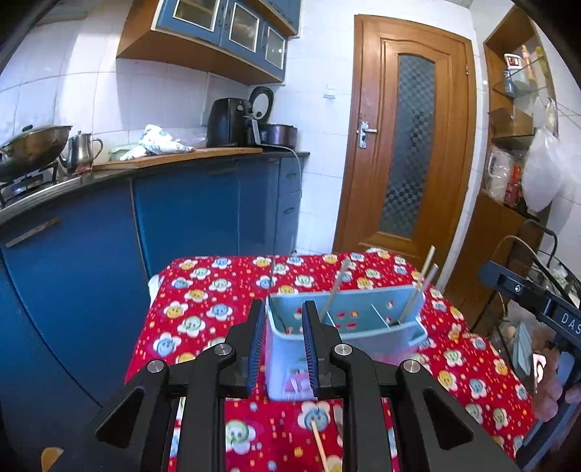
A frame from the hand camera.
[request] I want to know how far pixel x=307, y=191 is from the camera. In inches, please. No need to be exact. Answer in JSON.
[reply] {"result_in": 62}
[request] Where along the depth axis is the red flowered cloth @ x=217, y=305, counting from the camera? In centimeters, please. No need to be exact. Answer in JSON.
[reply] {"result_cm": 35}
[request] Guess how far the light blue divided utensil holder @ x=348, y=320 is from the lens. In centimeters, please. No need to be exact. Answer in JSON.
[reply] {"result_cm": 25}
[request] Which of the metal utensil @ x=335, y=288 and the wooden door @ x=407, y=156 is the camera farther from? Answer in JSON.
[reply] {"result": "wooden door"}
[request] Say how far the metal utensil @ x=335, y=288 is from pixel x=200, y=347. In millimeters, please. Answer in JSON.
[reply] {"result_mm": 192}
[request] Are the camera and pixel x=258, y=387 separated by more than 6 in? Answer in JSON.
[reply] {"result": true}
